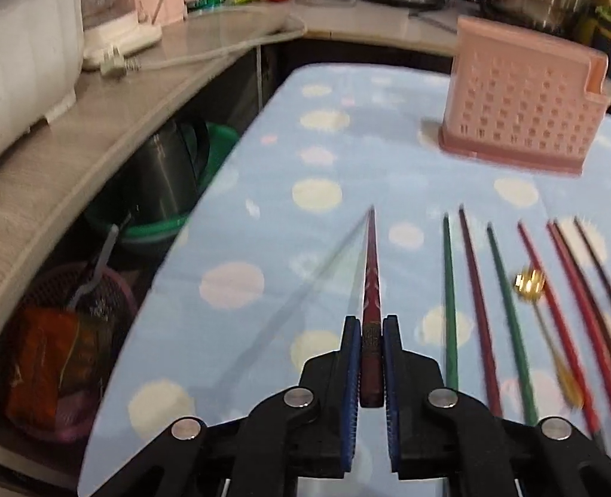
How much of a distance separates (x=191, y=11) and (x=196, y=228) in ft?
2.160

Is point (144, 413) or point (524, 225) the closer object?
point (144, 413)

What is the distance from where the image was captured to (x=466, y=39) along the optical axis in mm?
284

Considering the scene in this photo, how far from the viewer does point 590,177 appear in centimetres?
34.4

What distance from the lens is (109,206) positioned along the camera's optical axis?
1.832 feet

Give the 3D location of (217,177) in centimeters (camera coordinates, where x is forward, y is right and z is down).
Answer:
(35.9, -8.9, -6.9)

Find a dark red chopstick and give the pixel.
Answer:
(372,273)

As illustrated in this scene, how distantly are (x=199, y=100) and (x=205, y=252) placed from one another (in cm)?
55.2

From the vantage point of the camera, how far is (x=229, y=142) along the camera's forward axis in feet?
2.336

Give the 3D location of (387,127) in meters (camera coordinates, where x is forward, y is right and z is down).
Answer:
(0.417, 0.096, -0.145)

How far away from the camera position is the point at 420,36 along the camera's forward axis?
591mm

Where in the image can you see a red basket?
(66, 357)

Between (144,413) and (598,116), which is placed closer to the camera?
(144,413)

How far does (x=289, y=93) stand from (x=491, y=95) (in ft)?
0.933

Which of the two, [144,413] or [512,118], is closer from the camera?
[144,413]

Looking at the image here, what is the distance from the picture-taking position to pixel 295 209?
0.321m

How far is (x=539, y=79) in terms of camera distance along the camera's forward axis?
0.281 metres

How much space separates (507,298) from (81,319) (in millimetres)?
477

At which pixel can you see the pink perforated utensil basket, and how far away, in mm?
(523, 115), 315 mm

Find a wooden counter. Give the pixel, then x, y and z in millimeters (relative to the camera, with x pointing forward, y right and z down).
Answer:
(72,154), at (280, -219, -80)

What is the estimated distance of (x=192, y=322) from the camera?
0.248m
